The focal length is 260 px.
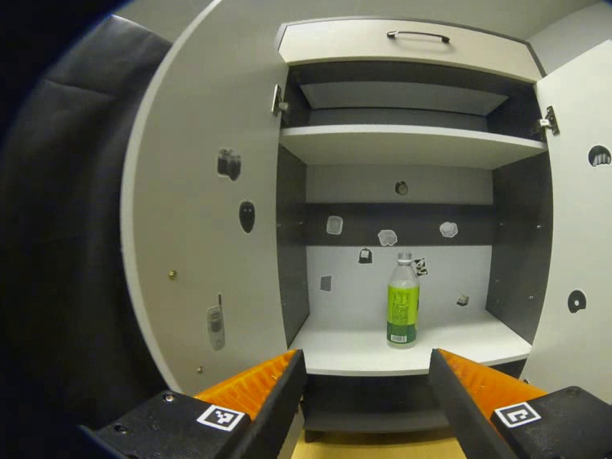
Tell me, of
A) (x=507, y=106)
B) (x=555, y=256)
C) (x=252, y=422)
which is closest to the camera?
(x=252, y=422)

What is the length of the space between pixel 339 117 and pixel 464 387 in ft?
2.190

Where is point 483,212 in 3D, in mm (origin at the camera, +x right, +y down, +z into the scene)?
(448, -56, 545)

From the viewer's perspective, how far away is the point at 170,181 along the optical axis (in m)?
0.167

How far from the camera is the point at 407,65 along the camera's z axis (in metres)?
0.333

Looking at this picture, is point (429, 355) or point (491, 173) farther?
point (491, 173)

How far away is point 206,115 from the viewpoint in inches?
7.71

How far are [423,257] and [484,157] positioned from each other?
1.024ft

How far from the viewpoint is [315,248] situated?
2.115 ft

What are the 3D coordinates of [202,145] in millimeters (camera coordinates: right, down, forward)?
(-92, -81, 200)

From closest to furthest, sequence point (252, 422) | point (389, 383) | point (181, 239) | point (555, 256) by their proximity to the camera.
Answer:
point (252, 422) < point (181, 239) < point (555, 256) < point (389, 383)

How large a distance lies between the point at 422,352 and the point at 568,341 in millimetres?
274

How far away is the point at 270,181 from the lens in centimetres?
35.7

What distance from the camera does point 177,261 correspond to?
0.175 meters

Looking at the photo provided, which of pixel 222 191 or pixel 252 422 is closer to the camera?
pixel 252 422

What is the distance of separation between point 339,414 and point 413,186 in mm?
646

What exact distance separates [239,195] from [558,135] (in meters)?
0.480

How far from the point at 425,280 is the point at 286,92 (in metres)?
0.571

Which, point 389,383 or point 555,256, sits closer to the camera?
point 555,256

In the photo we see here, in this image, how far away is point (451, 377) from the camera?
93mm

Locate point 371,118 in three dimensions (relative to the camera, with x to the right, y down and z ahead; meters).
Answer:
(0.151, -0.325, 0.588)

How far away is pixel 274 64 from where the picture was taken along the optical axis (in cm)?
31.2

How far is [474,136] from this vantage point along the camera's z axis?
324 mm
